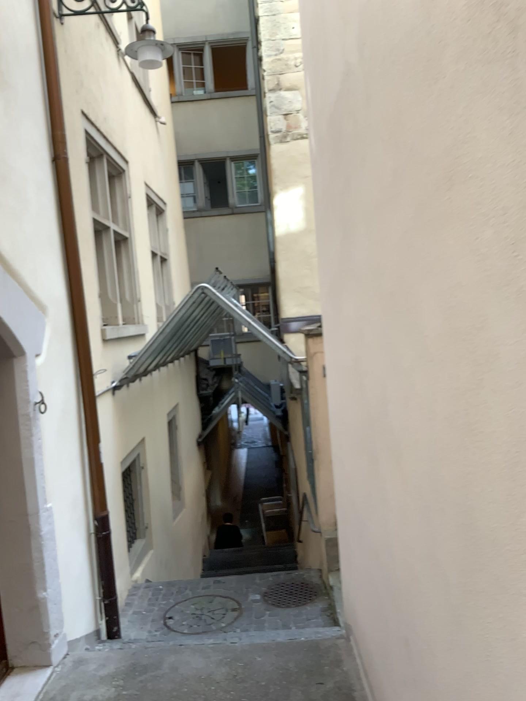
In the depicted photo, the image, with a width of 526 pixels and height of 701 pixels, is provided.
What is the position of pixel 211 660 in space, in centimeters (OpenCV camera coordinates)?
(-31, 181, 341)

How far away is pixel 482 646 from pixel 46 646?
9.45 ft

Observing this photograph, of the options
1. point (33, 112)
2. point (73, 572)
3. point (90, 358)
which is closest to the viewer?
point (33, 112)

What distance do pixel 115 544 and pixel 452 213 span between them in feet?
13.5

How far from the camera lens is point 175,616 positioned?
4344 mm

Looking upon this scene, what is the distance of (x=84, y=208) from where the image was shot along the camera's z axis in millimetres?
4445

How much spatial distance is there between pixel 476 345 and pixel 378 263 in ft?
2.86

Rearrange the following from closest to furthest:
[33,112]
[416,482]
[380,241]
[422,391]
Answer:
[422,391] → [416,482] → [380,241] → [33,112]

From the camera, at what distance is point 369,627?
2633 mm

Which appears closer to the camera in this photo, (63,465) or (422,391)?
(422,391)

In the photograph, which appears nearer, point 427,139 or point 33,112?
point 427,139

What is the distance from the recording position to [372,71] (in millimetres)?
1793

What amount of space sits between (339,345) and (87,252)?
7.81ft

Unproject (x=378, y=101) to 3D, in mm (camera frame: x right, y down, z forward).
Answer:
(340, -738, 1755)

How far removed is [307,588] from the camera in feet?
16.2

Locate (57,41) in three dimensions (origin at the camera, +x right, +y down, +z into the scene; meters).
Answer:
(-1.44, -2.15, 4.11)

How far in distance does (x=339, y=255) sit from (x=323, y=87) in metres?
0.87

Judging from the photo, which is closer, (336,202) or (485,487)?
(485,487)

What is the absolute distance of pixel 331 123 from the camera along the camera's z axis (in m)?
2.75

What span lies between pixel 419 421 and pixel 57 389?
298 centimetres

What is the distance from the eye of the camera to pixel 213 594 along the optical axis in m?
4.97

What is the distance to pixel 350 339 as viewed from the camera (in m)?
2.62

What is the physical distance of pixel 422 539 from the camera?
5.46 feet
